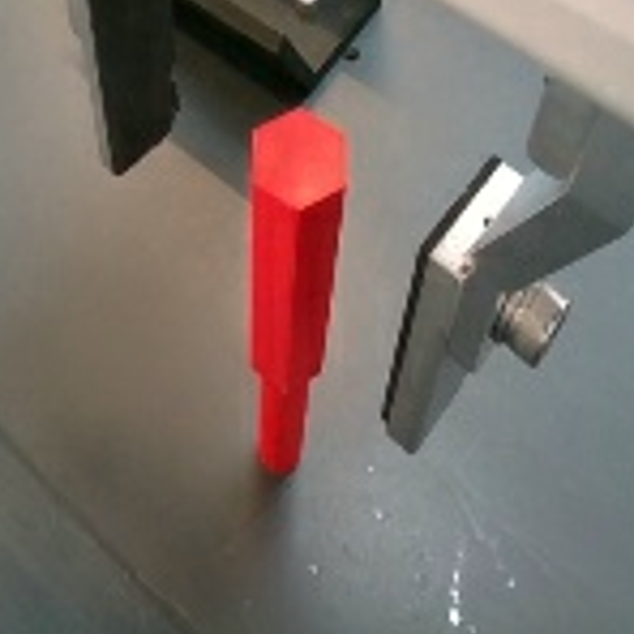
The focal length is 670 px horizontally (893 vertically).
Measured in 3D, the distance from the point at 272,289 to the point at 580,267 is 15.6 cm.
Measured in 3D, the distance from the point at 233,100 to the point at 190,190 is 4.3 cm.
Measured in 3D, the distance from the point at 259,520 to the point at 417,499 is 5.2 cm.
